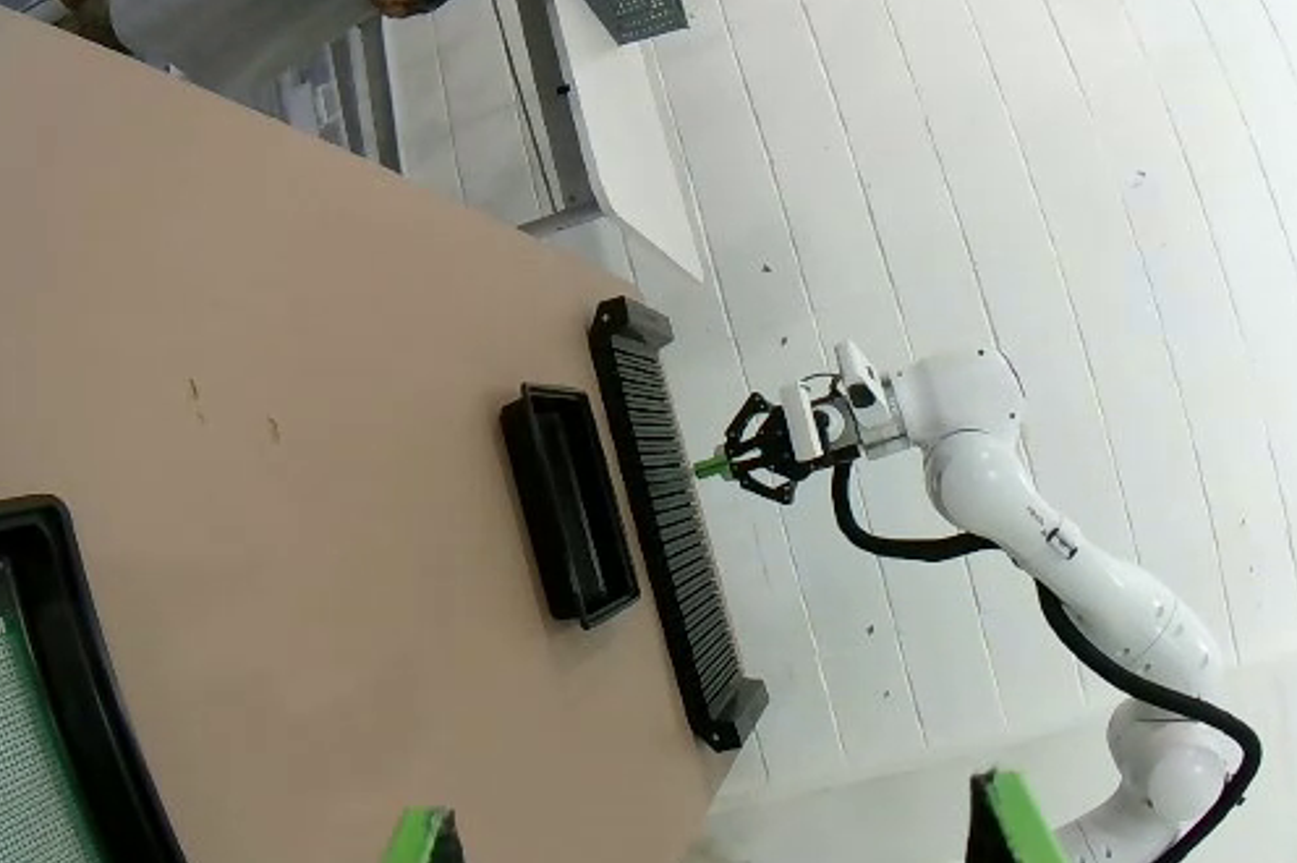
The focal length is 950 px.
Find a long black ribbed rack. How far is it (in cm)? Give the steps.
Pixel: (628, 333)
Endpoints: (620, 300), (736, 745)
Apparent size = √((736 - 620)² + (745 - 300)²) = 460 px
True size ≈ 47.4 cm
Distance = focal length × true size / apparent size = 950 × 47.4 / 460 = 97.9 cm
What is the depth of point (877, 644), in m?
2.107
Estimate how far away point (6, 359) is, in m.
0.264
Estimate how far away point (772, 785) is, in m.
2.163
